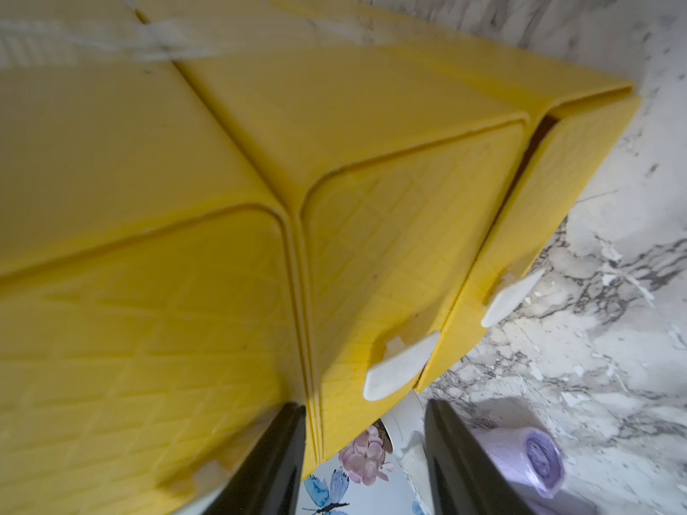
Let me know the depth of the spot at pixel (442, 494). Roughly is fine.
7 cm
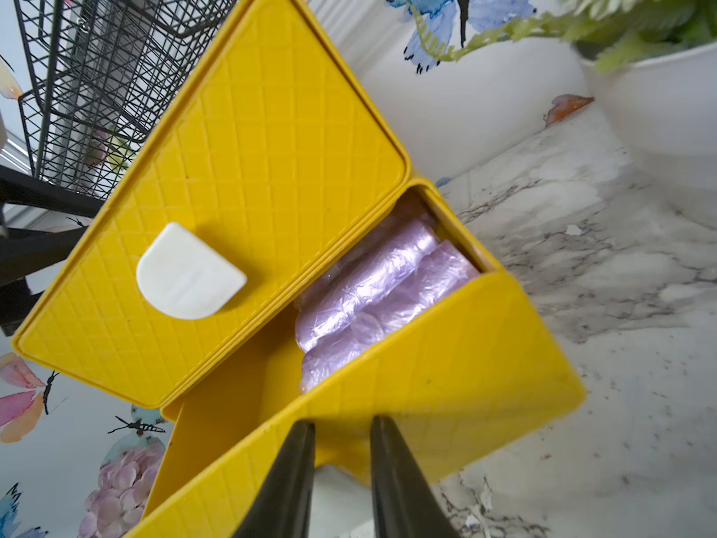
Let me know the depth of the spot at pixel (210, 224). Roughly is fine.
11 cm
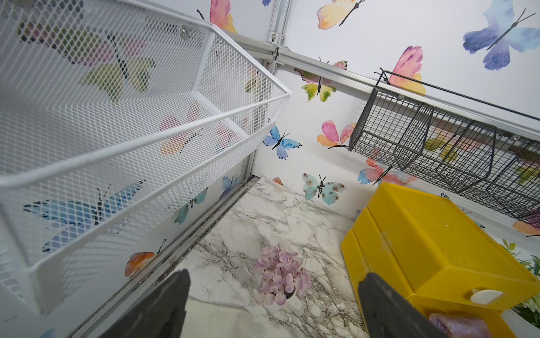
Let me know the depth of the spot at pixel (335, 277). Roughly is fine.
46 cm
